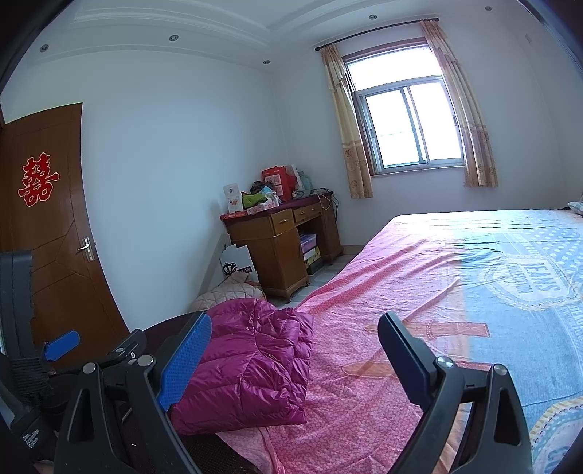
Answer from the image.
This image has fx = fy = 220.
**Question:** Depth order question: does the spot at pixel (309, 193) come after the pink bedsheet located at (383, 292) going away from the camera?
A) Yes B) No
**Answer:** A)

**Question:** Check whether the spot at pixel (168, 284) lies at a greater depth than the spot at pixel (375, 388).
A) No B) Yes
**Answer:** B)

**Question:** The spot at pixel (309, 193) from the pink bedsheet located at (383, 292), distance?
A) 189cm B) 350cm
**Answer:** A)

